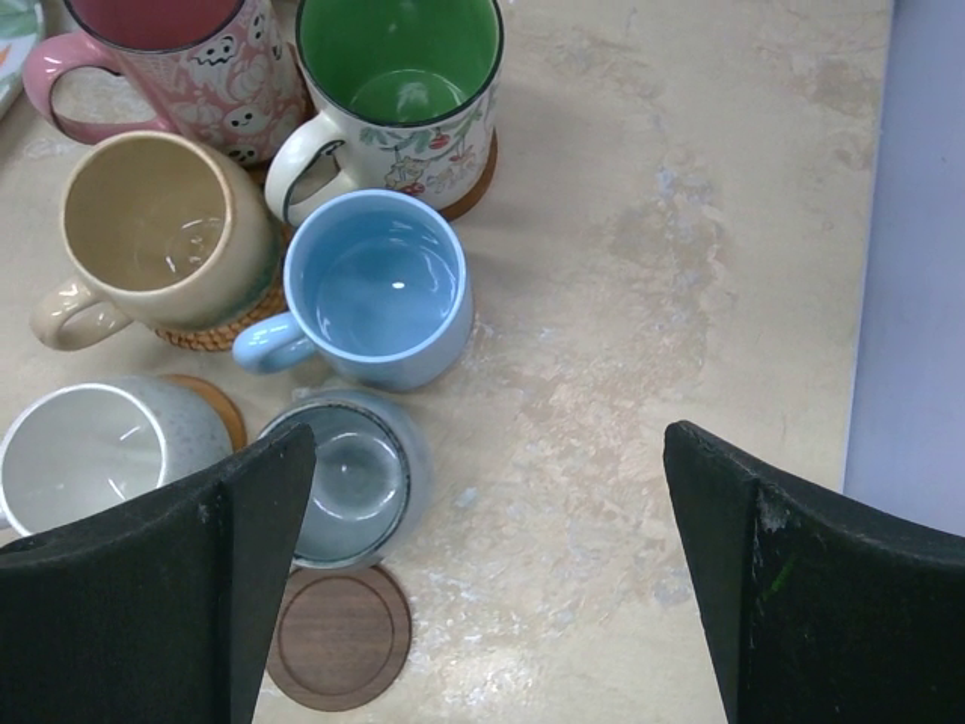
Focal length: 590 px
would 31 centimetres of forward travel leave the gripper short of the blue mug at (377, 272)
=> No.
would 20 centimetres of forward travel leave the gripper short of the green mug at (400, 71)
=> Yes.
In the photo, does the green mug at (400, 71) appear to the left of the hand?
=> Yes.
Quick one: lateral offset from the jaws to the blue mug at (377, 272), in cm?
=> Estimate: 7.2 centimetres to the left.
